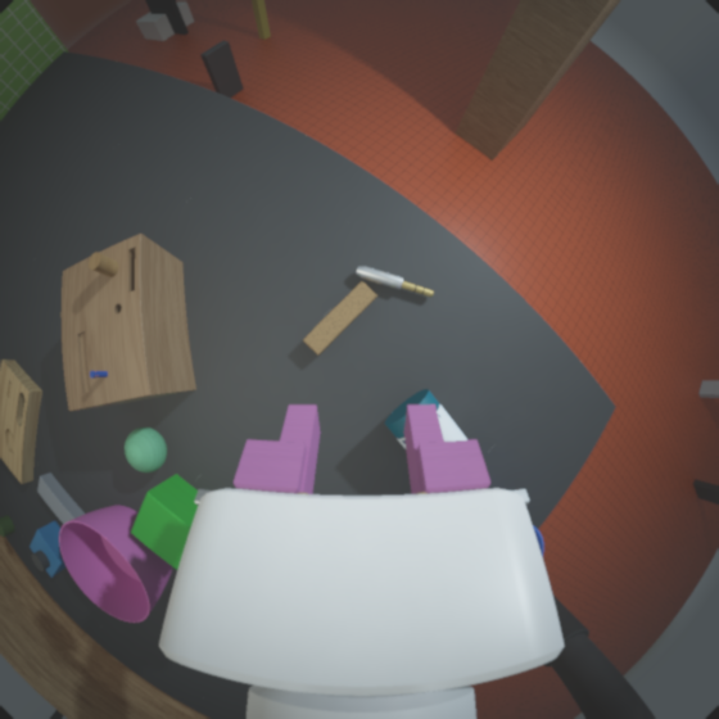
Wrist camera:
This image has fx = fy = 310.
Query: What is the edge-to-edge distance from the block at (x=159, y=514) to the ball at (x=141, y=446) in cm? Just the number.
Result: 1.3
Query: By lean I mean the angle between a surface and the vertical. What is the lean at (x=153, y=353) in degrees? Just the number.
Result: 0
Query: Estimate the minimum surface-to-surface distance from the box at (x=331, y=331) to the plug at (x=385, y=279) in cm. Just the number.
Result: 0.4
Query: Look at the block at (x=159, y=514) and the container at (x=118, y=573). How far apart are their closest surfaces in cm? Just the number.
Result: 1.7
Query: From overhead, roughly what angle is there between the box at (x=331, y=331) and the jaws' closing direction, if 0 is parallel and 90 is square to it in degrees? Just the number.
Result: 46
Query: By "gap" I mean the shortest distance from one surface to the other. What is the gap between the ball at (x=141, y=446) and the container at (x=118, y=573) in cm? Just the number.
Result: 6.7
